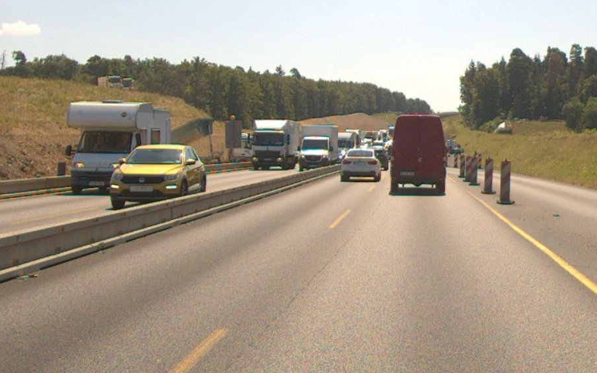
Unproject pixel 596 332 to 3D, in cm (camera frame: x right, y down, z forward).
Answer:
(254, 120, 892)

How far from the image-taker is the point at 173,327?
30.9 ft

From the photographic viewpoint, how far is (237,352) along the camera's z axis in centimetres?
823

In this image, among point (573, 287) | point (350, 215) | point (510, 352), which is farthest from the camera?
point (350, 215)

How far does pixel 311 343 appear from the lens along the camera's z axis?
28.5 feet

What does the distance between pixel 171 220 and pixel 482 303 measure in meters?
11.1

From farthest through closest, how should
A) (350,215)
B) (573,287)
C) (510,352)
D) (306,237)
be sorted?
1. (350,215)
2. (306,237)
3. (573,287)
4. (510,352)

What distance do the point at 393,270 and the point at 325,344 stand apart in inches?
209

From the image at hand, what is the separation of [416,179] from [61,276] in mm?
23670

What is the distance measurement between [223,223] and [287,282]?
9.81 metres

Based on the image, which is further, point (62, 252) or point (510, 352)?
point (62, 252)

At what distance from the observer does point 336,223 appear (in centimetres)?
2234

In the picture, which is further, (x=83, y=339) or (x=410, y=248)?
(x=410, y=248)

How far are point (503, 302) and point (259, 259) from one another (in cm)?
506

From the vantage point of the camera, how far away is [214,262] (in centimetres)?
1466

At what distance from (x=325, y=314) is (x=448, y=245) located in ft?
24.4

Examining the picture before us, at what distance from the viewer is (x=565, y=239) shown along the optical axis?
1808cm

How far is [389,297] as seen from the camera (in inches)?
437

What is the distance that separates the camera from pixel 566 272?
13249 millimetres

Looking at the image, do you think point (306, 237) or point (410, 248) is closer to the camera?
point (410, 248)

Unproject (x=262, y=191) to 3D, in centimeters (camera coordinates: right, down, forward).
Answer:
(-108, 16, 3239)

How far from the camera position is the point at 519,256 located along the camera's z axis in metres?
15.3

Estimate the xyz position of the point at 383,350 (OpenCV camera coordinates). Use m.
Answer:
(0.65, 1.20, 8.17)
